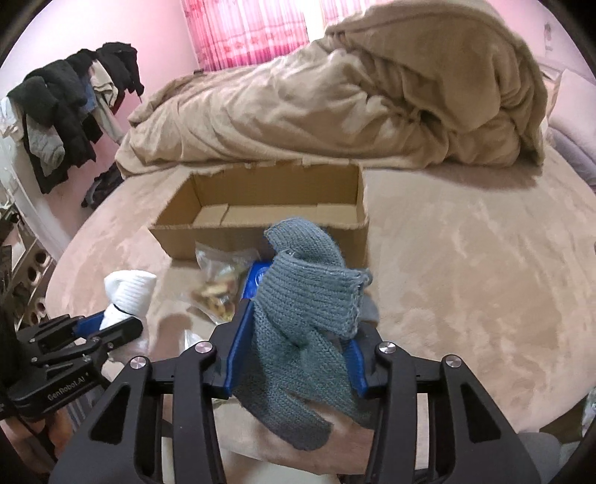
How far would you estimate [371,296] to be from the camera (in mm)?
220

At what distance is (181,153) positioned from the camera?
520 mm

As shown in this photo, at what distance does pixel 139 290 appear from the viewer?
162 mm

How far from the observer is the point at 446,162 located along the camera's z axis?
1.260 feet

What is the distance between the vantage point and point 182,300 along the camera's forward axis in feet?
0.82

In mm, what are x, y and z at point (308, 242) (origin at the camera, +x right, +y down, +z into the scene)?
(9, -1, 136)

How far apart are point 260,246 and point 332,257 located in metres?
0.12

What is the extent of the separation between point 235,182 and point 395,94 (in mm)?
344

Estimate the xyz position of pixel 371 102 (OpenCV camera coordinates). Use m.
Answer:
(0.138, -0.253, 0.338)

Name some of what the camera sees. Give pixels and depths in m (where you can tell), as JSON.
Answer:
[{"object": "grey gloves", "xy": [301, 319], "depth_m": 0.108}, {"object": "rumpled duvet", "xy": [335, 104], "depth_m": 0.337}, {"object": "blue packet", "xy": [257, 277]}]

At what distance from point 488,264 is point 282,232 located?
26.2cm

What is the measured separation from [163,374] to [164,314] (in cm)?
21.0

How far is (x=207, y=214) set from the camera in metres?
0.34

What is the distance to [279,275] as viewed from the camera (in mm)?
124

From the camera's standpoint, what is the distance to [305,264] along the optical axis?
0.387 feet

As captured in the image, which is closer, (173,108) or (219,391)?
(219,391)

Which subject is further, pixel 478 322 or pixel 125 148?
pixel 125 148

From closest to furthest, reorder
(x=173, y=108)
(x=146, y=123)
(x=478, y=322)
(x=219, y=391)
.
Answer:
(x=219, y=391) → (x=478, y=322) → (x=173, y=108) → (x=146, y=123)
